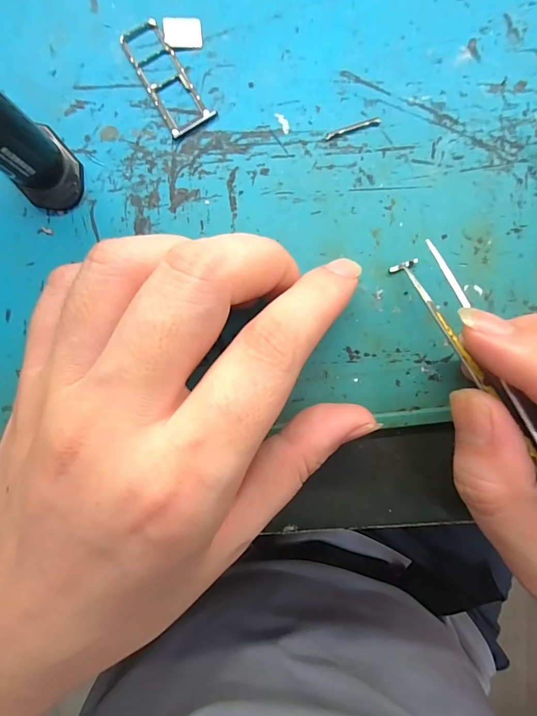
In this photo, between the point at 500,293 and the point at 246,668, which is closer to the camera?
the point at 500,293

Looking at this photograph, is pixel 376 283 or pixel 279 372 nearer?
pixel 279 372

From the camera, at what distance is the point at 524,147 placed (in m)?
0.137

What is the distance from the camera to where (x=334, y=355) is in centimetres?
14.0

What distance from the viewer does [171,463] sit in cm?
8.3

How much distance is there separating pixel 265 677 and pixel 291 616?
0.039 metres

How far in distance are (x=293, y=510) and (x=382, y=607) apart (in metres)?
0.184

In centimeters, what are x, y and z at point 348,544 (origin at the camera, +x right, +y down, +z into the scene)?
(7.1, 16.7, 33.6)

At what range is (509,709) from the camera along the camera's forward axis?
1.048 meters

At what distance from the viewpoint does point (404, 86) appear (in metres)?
0.135

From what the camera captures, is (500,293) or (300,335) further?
(500,293)

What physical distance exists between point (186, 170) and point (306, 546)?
30.5 centimetres

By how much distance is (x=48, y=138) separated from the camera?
0.127 m

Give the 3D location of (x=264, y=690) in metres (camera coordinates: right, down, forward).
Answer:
(-0.002, 0.193, 0.218)

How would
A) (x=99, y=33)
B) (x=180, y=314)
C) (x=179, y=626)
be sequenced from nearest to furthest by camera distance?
(x=180, y=314), (x=99, y=33), (x=179, y=626)

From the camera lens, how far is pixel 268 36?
132 millimetres

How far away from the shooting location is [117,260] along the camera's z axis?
0.092 metres

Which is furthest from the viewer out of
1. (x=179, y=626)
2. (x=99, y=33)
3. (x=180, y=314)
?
(x=179, y=626)

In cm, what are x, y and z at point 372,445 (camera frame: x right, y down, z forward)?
(4.0, 3.3, 14.5)

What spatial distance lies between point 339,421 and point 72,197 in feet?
0.395

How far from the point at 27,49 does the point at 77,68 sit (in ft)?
0.058

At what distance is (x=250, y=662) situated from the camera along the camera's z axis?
0.233 metres

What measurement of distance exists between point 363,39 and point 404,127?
3.3 centimetres
